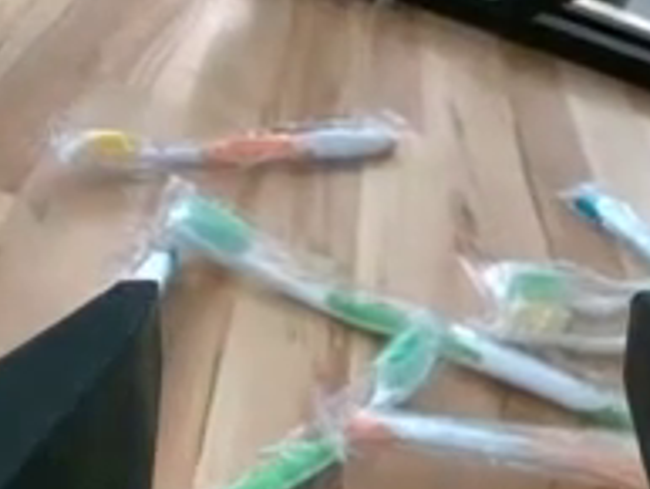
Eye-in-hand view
(1) The point at 173,359 vs the point at 496,55: is the first one nearer the camera?
Solution: yep
(2) The point at 587,338 vs the point at 31,251: is the first one nearer the camera?
Solution: nope
(3) The point at 186,413 vs the point at 574,244: is the first one nearer the camera?
Solution: yep
(4) So how far away from us is the point at 466,379 in this picture (centimetres)? Just the number.
Solution: 39.7
